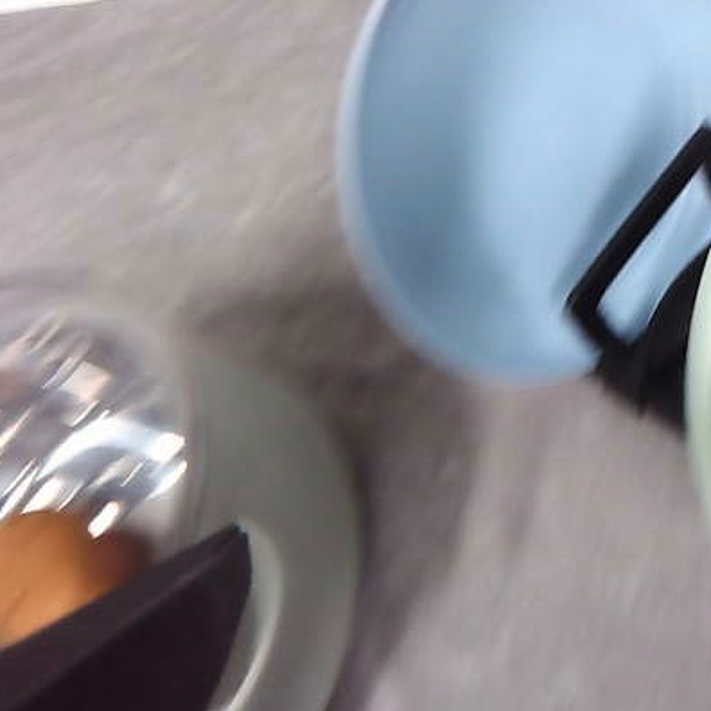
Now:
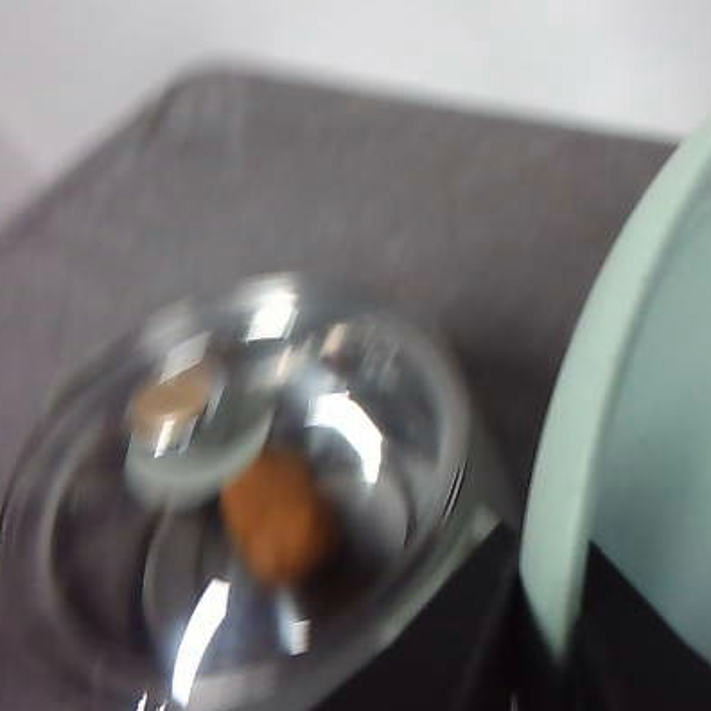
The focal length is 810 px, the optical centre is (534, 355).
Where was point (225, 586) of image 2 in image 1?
hidden
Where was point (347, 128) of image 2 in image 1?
[97, 49]
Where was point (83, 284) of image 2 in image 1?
out of view
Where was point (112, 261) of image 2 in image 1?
out of view
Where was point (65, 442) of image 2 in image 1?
out of view
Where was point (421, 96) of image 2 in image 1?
out of view
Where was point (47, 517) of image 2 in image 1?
out of view
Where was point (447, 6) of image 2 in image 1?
out of view
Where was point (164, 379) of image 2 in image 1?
out of view
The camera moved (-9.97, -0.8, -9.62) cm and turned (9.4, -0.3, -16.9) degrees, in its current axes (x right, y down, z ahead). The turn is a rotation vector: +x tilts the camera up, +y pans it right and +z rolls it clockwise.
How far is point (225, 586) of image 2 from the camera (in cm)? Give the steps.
Match in image 1: hidden, so can't triangulate
Estimated depth ≈ 46.5 cm
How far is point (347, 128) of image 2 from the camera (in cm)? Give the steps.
Match in image 1: (97, 49)
Lens distortion: small
Corrected for the turn = (97, 49) rotated by (-9.4, 0.3, 16.9) degrees = (210, 88)
Shift in x = 210 − 347 = -137 px
Pixels from centre = 210 − 534 = -324 px
Depth = (focal length × move right − pixels from centre × move ahead) ÷ shift = (810 × (-9.97) − (-324) × (-9.62)) ÷ (-137) = (-8075.7 − 3116.88) ÷ (-137) = -11192.58 ÷ (-137) = 81.7 cm
